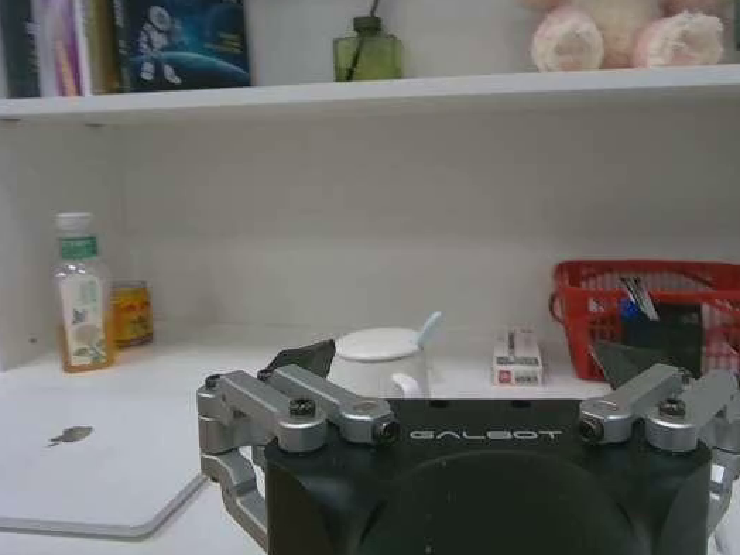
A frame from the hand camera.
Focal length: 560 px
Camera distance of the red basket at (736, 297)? ~58.5 cm.
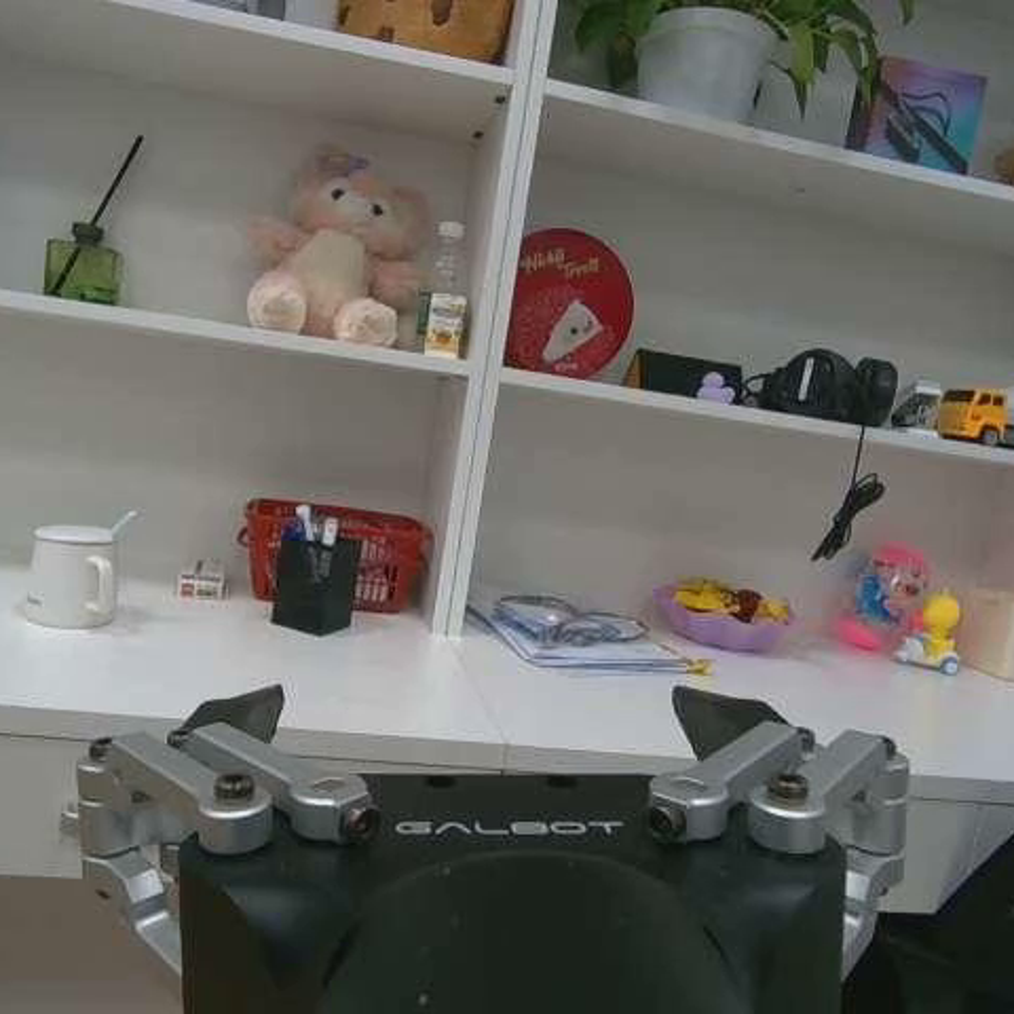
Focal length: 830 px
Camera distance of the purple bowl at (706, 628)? ~118.9 cm.
